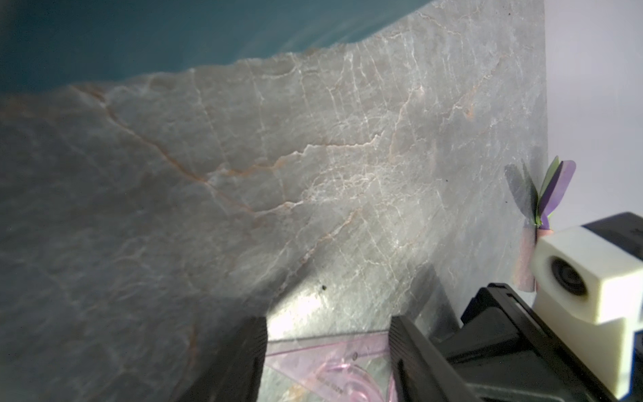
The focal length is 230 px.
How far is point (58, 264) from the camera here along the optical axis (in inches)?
2.54

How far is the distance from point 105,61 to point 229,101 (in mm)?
36

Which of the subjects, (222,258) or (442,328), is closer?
(222,258)

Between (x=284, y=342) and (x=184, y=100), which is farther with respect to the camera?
(x=284, y=342)

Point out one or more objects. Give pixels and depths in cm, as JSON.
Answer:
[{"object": "triangle", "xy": [326, 353], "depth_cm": 12.2}]

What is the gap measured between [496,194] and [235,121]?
0.936ft

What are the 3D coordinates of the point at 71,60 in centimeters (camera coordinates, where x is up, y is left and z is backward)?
(3.7, 7.0, -6.4)

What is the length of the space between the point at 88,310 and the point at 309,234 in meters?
0.08

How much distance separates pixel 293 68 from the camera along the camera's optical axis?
0.341ft

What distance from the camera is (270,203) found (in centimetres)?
10.0

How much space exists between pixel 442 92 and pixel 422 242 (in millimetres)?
113

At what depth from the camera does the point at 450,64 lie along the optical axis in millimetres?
187

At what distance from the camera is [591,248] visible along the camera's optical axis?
0.339ft

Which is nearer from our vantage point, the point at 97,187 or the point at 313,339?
the point at 97,187

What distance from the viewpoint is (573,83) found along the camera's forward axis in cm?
36.5

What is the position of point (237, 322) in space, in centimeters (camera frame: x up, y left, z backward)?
(-4.6, 3.4, -9.4)

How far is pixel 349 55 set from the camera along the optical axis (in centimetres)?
12.3

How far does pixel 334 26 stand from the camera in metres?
0.12
